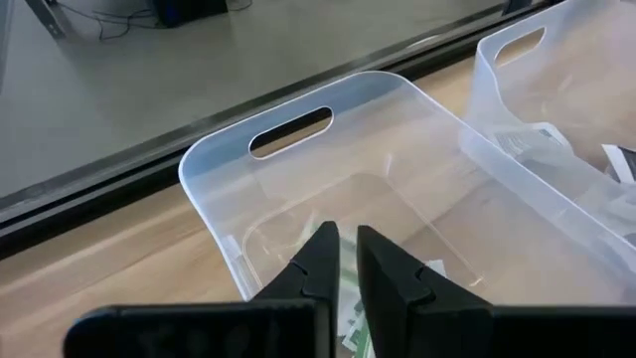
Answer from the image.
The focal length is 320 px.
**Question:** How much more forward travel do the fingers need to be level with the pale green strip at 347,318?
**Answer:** ~1.8 inches.

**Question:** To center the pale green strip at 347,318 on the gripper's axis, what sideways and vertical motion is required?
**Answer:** 0.2 inches right / 3.0 inches down.

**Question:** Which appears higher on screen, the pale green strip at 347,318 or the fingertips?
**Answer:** The fingertips.

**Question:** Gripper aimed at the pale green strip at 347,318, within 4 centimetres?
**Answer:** No.

